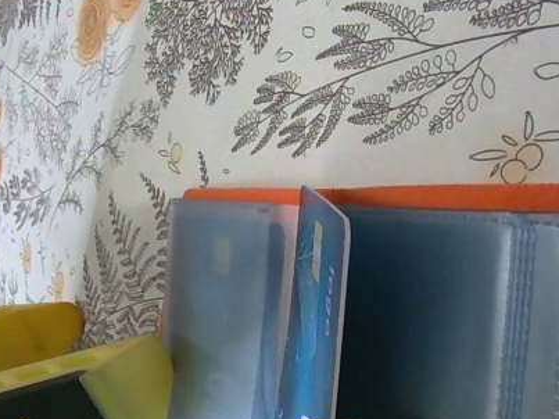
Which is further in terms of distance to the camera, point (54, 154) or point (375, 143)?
point (54, 154)

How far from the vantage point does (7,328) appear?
0.235 meters

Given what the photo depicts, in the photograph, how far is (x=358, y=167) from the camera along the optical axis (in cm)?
12.9

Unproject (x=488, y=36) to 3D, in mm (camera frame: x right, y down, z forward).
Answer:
(41, -34, 105)

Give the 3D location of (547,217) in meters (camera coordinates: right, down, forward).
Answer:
(0.041, 0.001, 0.079)

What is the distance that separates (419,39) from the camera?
0.118m

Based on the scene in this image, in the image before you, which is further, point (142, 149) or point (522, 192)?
point (142, 149)

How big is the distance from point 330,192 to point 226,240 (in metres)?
0.032

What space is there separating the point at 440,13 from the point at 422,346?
0.070 meters

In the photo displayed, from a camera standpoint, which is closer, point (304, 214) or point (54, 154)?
point (304, 214)

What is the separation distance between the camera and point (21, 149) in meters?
0.354

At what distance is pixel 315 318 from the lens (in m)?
0.101

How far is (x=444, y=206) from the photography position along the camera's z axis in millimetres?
105

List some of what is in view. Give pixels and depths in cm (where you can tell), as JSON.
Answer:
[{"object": "raised clear sleeve", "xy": [215, 332]}, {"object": "teal credit card", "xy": [318, 318], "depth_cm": 10.0}]

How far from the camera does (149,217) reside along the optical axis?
21.0 centimetres

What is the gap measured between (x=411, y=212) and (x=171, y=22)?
5.71 inches

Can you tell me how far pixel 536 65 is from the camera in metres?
0.097
